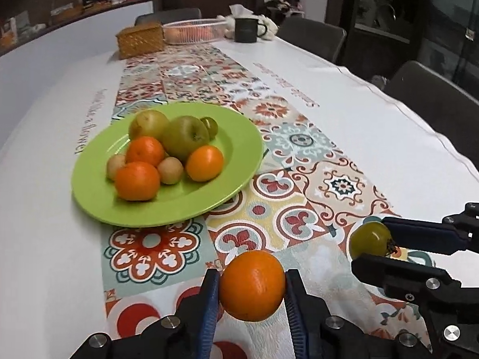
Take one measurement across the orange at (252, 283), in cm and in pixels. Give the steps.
True size ≈ 3.4 cm
Opposite edges: (252, 250), (252, 321)
Apparent size = 321 - 250 = 71 px
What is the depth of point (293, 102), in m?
0.387
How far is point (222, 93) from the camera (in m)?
0.399
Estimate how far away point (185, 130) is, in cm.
22.8
